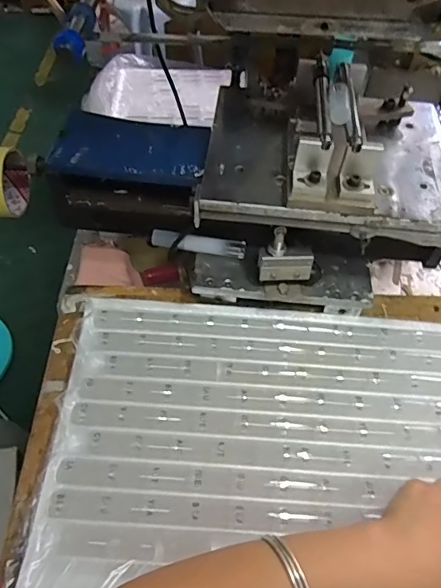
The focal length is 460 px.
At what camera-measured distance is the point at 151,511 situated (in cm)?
38.9

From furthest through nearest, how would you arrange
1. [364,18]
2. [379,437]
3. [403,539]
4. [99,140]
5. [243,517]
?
[99,140] → [379,437] → [243,517] → [364,18] → [403,539]

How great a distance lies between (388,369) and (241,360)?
154 millimetres

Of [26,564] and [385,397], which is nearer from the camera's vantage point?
[26,564]

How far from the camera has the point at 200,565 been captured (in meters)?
0.290

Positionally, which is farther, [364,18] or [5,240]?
[5,240]

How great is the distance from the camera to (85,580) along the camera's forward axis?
0.362 metres

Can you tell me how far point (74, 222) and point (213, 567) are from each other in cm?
38.9

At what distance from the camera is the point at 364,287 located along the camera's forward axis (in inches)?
20.24

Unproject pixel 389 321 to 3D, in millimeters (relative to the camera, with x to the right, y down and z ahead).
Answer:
(189, 31, 520)

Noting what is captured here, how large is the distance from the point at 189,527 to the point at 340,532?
13.3 centimetres

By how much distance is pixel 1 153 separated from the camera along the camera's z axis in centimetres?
54.1

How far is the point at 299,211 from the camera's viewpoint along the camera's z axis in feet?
1.409

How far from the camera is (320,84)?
1.515 feet

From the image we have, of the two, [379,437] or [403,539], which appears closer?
[403,539]

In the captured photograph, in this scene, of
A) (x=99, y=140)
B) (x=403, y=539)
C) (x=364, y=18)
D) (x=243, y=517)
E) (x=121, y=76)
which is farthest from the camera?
(x=121, y=76)

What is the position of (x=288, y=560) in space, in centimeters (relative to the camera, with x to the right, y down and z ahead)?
(4.2, 16.6, 29.0)

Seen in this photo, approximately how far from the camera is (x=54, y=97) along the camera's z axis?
2031 mm

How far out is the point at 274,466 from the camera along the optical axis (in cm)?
41.7

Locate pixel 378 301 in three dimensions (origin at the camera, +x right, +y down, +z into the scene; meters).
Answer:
(0.187, 0.009, 0.550)

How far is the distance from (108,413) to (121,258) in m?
0.248

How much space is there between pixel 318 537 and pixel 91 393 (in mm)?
245

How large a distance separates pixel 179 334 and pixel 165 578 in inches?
9.78
